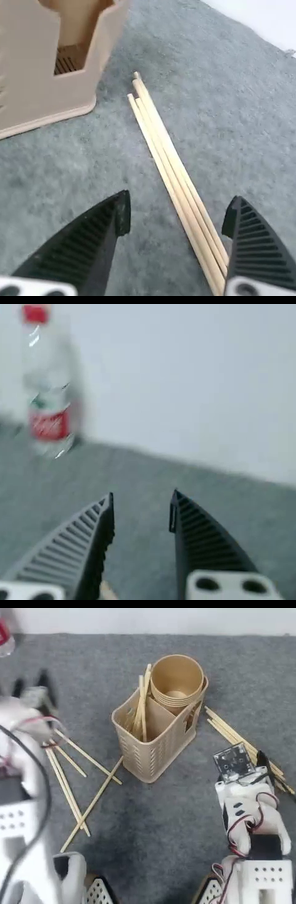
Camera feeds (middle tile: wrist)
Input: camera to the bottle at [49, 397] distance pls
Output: around 0.416 metres
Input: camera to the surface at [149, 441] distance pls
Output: around 0.480 metres
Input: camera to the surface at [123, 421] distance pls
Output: around 0.468 metres
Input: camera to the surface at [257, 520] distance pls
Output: around 0.407 metres
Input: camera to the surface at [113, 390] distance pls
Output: around 0.434 metres
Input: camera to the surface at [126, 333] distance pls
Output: around 0.372 metres
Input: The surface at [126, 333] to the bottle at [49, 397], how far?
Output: around 0.149 metres
